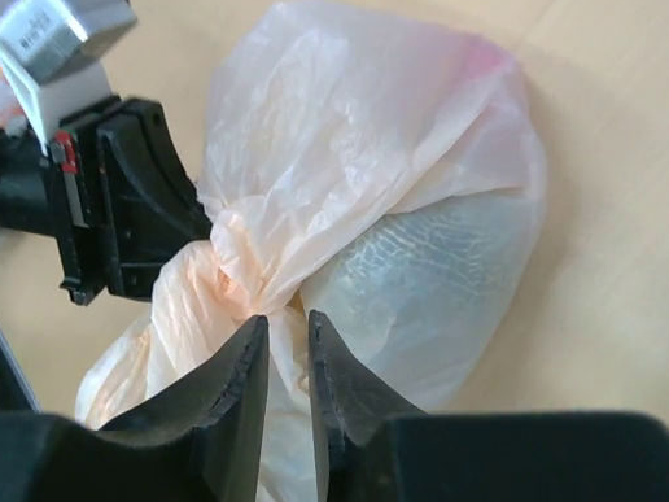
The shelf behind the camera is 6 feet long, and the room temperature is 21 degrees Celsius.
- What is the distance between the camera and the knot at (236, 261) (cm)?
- 24.5 cm.
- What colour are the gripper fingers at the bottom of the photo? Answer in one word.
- Black
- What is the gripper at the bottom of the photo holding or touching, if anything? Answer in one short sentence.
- Its fingers are at the twisted part of a thin plastic bag, but it's not clear whether they are gripping it.
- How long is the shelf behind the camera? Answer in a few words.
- 6 feet
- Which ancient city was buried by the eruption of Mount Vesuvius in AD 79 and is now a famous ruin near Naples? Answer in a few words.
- Pompeii
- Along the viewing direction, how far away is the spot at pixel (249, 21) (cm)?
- 45.2 cm.
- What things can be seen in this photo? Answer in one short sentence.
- A thin pale plastic bag, two dark grippers and a light tan surface are in view.
